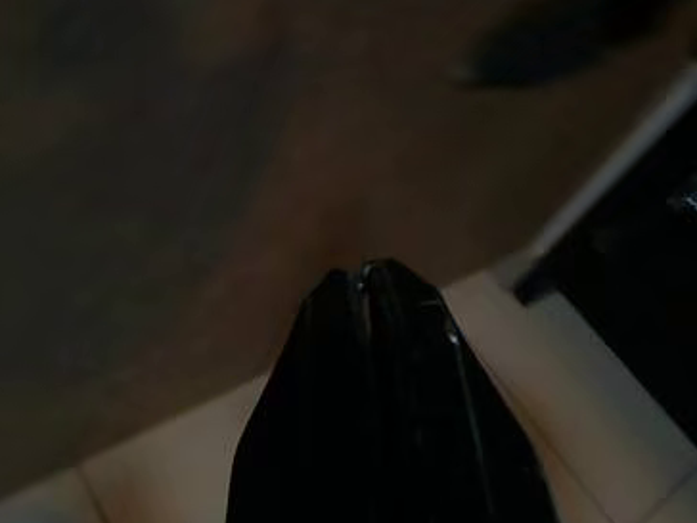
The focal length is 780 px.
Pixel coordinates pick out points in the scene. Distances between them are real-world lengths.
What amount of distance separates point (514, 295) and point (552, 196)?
228 mm

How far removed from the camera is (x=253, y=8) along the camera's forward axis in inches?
13.62

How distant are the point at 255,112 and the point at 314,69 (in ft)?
0.130

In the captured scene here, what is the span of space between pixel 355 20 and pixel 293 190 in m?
0.152

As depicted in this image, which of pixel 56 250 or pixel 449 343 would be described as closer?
pixel 449 343

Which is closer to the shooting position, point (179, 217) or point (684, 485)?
point (179, 217)

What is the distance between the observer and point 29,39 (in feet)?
0.921

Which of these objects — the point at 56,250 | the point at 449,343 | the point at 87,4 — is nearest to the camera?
the point at 449,343

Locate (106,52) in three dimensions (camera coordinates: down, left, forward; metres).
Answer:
(-0.087, 0.100, 0.313)

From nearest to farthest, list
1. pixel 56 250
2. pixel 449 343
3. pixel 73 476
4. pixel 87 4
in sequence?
pixel 449 343 < pixel 87 4 < pixel 56 250 < pixel 73 476

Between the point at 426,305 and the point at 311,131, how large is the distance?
0.389 metres

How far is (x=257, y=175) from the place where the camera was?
480 millimetres

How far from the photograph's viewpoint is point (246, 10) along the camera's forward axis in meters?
0.344

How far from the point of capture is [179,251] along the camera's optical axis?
1.652ft

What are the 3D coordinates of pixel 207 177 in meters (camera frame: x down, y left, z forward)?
(-0.049, 0.081, 0.445)

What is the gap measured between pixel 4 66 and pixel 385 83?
24.5 centimetres

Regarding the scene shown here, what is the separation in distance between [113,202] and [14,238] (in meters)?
0.054

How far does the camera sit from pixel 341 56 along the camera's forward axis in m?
0.421

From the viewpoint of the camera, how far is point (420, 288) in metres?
0.098

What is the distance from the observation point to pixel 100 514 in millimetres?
799

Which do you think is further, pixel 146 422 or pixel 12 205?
pixel 146 422

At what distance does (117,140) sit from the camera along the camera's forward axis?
0.367m

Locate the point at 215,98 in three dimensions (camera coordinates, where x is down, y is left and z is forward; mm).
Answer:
(-83, 67, 386)
